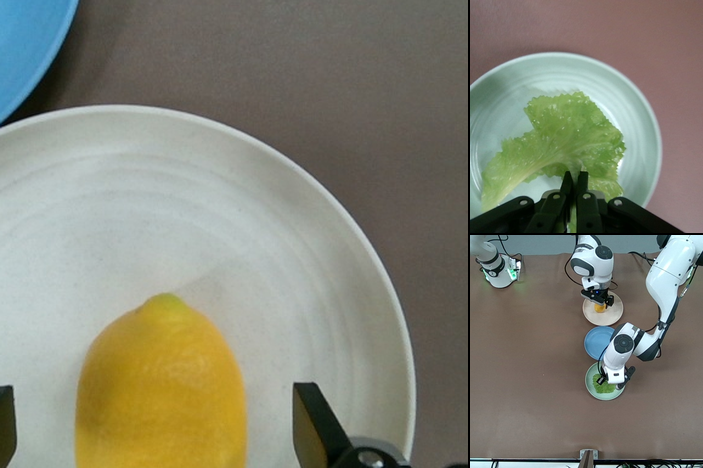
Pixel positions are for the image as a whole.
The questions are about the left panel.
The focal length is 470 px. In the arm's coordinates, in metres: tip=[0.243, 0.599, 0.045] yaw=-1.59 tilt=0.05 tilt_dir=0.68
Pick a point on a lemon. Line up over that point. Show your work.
Lemon: at (159, 402)
Spot straight below the gripper: (154, 392)
Offset right in the picture ≈ 0.002 m
Offset up in the picture ≈ -0.003 m
Picture right, in the arm's axes = (cos(yaw), sin(yaw)) = (cos(-1.59), sin(-1.59)) = (-0.019, -1.000)
Picture up, in the arm's axes = (-sin(yaw), cos(yaw)) = (1.000, -0.019)
Move = offset right × picture right + offset up × picture up = 0.002 × (-0.019, -1.000) + (-0.003) × (1.000, -0.019) = (-0.003, -0.002) m
Goal = tip + move = (0.243, 0.599) + (-0.003, -0.002) = (0.240, 0.597) m
Length of the move = √((-0.003)² + (-0.002)²) = 0.004 m
Lined up to begin with (within 0.02 m)? 0.004 < 0.02, so yes
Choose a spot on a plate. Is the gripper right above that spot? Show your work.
Plate: at (97, 219)
Spot straight below the gripper: (154, 392)
Offset right in the picture ≈ -0.025 m
Offset up in the picture ≈ 0.058 m
Picture right, in the arm's axes = (cos(yaw), sin(yaw)) = (cos(-1.59), sin(-1.59)) = (-0.019, -1.000)
Picture up, in the arm's axes = (-sin(yaw), cos(yaw)) = (1.000, -0.019)
Move = offset right × picture right + offset up × picture up = -0.025 × (-0.019, -1.000) + 0.058 × (1.000, -0.019) = (0.058, 0.024) m
Goal = tip + move = (0.243, 0.599) + (0.058, 0.024) = (0.301, 0.623) m
Length of the move = √(0.058² + 0.024²) = 0.063 m
Lined up (within 0.02 m)? 0.063 ≥ 0.02, so no
